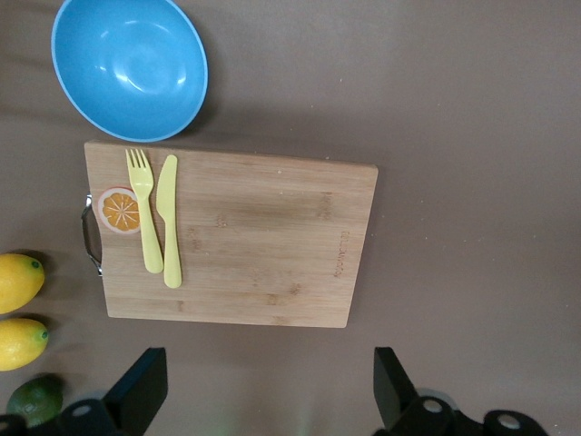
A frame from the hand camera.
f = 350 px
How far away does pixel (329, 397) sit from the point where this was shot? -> 22.6in.
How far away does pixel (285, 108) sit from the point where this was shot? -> 15.2in.
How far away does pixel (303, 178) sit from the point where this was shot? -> 16.0in.
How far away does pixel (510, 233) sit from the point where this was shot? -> 18.6in.
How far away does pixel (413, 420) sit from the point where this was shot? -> 3.9in.
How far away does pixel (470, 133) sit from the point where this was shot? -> 16.2in.
